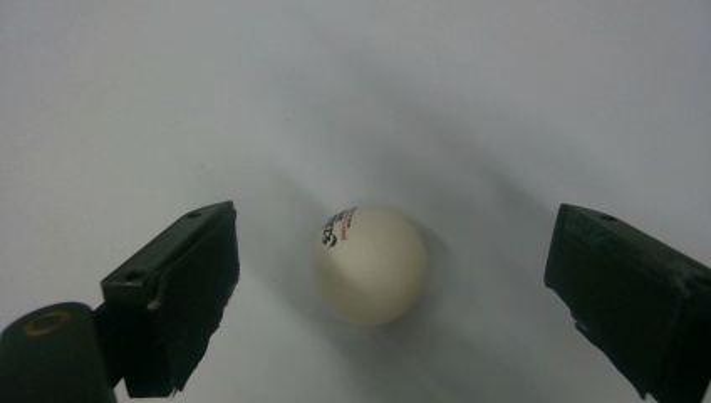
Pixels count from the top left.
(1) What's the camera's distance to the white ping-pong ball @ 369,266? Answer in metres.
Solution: about 0.109 metres
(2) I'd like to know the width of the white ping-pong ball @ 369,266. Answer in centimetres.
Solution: about 3.5 centimetres
